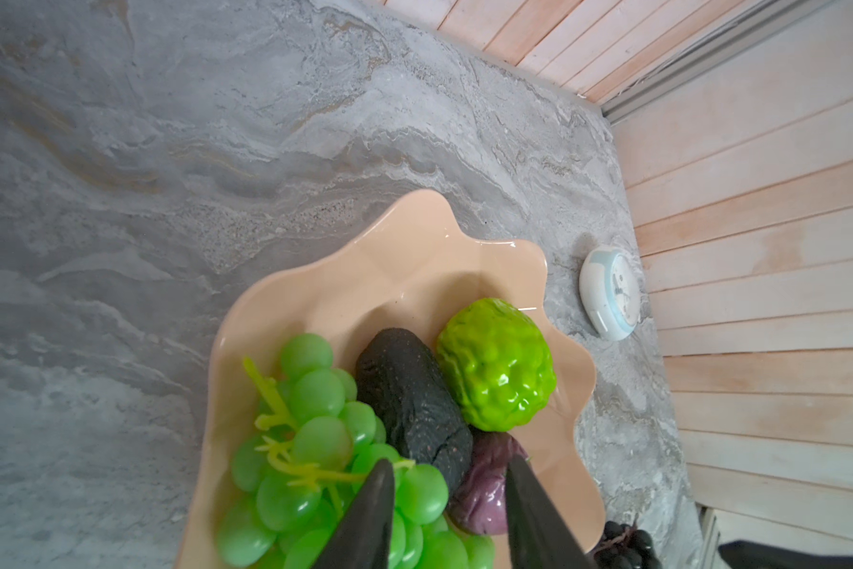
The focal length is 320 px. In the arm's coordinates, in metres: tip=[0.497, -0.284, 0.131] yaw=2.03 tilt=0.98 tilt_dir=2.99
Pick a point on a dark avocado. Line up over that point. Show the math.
Dark avocado: pixel (399, 376)
Spot straight below the gripper: (402, 457)
Error right in the image ≈ 0.017 m
Error up in the image ≈ 0.027 m
Image right, in the arm's axes = (cos(yaw), sin(yaw)) = (cos(2.03), sin(2.03)) = (-0.443, 0.896)
Image up, in the arm's axes = (-sin(yaw), cos(yaw)) = (-0.896, -0.443)
Move = error right × image right + error up × image up = 0.017 × (-0.443, 0.896) + 0.027 × (-0.896, -0.443) = (-0.032, 0.003) m
Goal = tip + move = (0.497, -0.284) + (-0.032, 0.003) = (0.465, -0.281) m
Length of the move = √((-0.032)² + 0.003²) = 0.032 m
Lined up before moving (within 0.02 m)? 0.032 ≥ 0.02, so no
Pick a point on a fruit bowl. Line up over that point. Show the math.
Fruit bowl: pixel (412, 271)
Spot straight below the gripper: (402, 457)
Error right in the image ≈ 0.023 m
Error up in the image ≈ 0.079 m
Image right, in the arm's axes = (cos(yaw), sin(yaw)) = (cos(2.03), sin(2.03)) = (-0.443, 0.896)
Image up, in the arm's axes = (-sin(yaw), cos(yaw)) = (-0.896, -0.443)
Move = error right × image right + error up × image up = 0.023 × (-0.443, 0.896) + 0.079 × (-0.896, -0.443) = (-0.081, -0.014) m
Goal = tip + move = (0.497, -0.284) + (-0.081, -0.014) = (0.416, -0.298) m
Length of the move = √((-0.081)² + (-0.014)²) = 0.082 m
Lined up before moving (within 0.02 m)? 0.082 ≥ 0.02, so no
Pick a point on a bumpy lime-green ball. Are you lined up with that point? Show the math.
Bumpy lime-green ball: pixel (492, 347)
Spot straight below the gripper: (402, 457)
Error right in the image ≈ 0.057 m
Error up in the image ≈ 0.041 m
Image right, in the arm's axes = (cos(yaw), sin(yaw)) = (cos(2.03), sin(2.03)) = (-0.443, 0.896)
Image up, in the arm's axes = (-sin(yaw), cos(yaw)) = (-0.896, -0.443)
Move = error right × image right + error up × image up = 0.057 × (-0.443, 0.896) + 0.041 × (-0.896, -0.443) = (-0.062, 0.033) m
Goal = tip + move = (0.497, -0.284) + (-0.062, 0.033) = (0.435, -0.251) m
Length of the move = √((-0.062)² + 0.033²) = 0.070 m
Lined up (within 0.02 m)? 0.070 ≥ 0.02, so no
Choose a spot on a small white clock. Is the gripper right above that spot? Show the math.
Small white clock: pixel (609, 289)
Spot straight below the gripper: (402, 457)
Error right in the image ≈ 0.293 m
Error up in the image ≈ 0.121 m
Image right, in the arm's axes = (cos(yaw), sin(yaw)) = (cos(2.03), sin(2.03)) = (-0.443, 0.896)
Image up, in the arm's axes = (-sin(yaw), cos(yaw)) = (-0.896, -0.443)
Move = error right × image right + error up × image up = 0.293 × (-0.443, 0.896) + 0.121 × (-0.896, -0.443) = (-0.238, 0.209) m
Goal = tip + move = (0.497, -0.284) + (-0.238, 0.209) = (0.259, -0.075) m
Length of the move = √((-0.238)² + 0.209²) = 0.317 m
Lined up (within 0.02 m)? 0.317 ≥ 0.02, so no
